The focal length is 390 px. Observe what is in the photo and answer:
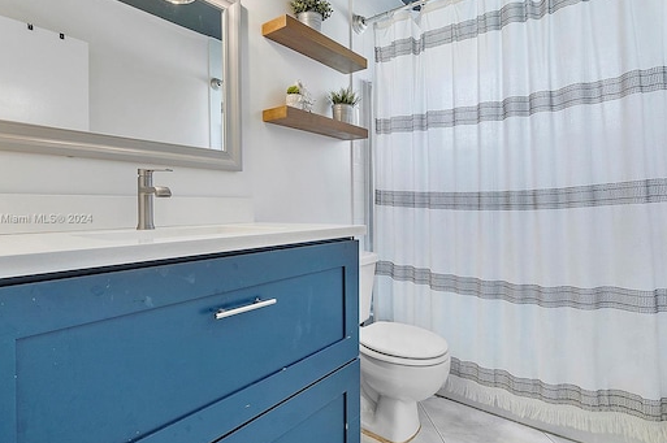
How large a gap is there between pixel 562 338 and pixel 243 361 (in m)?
1.46

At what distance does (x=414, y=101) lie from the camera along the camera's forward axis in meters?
2.08

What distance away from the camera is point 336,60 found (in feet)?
6.17

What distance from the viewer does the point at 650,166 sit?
4.79 ft

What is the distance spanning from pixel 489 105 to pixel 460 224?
22.8 inches

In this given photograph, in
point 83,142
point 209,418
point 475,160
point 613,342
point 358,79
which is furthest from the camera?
point 358,79

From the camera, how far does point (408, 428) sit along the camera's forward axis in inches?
67.8

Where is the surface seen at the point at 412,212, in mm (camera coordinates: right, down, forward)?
(429, -49, 2086)

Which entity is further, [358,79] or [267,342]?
[358,79]

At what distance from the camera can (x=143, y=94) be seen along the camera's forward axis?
4.10 feet

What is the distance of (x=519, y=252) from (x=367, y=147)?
103 cm

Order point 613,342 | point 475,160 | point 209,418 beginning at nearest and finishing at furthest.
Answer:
point 209,418 → point 613,342 → point 475,160

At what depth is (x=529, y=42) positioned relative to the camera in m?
1.71

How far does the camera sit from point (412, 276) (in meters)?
2.10

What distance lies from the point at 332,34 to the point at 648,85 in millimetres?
1388

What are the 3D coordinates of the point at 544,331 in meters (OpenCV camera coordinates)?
(0.94, 0.49, 1.71)

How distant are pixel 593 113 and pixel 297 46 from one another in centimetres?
128

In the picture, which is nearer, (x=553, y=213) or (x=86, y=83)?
(x=86, y=83)

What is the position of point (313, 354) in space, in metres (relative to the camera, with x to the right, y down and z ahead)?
(-0.05, 0.36, 1.05)

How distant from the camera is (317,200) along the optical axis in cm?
191

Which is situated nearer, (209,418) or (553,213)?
(209,418)

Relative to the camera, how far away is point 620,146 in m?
1.52

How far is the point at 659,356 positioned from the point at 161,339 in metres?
1.76
